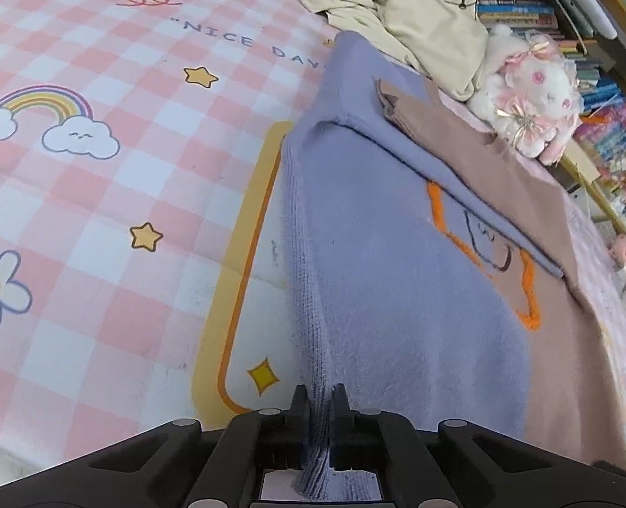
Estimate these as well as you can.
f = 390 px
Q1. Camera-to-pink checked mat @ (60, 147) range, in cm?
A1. ~17.1 centimeters.

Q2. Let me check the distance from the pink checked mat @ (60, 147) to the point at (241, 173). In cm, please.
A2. ~10.5 centimeters.

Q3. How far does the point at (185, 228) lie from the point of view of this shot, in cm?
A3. ~18.6 centimeters.

